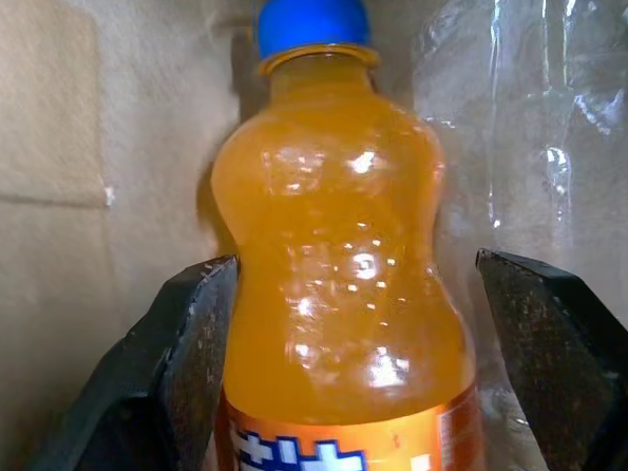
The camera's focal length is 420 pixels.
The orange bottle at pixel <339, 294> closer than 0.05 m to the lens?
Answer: No
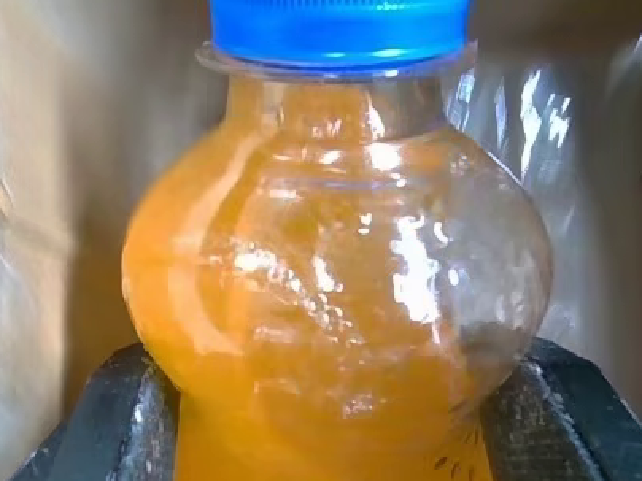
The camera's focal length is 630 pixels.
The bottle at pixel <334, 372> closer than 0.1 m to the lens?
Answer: Yes
